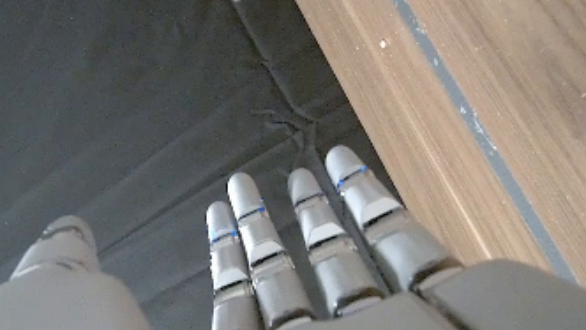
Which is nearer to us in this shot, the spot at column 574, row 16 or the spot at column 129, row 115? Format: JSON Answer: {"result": "spot at column 574, row 16"}
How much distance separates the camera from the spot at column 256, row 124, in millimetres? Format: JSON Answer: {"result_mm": 608}
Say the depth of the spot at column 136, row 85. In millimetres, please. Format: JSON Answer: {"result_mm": 654}
